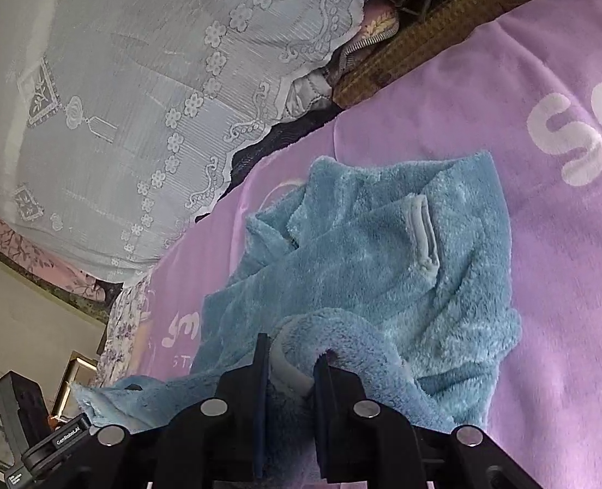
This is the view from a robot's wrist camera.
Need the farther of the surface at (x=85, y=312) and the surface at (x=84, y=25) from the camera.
surface at (x=85, y=312)
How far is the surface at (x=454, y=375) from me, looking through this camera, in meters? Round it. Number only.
0.15
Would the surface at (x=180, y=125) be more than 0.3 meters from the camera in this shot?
yes
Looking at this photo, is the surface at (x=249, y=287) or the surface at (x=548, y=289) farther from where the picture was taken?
surface at (x=249, y=287)
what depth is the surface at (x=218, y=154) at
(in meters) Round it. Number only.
0.69
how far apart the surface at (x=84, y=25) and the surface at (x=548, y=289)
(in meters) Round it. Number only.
0.80
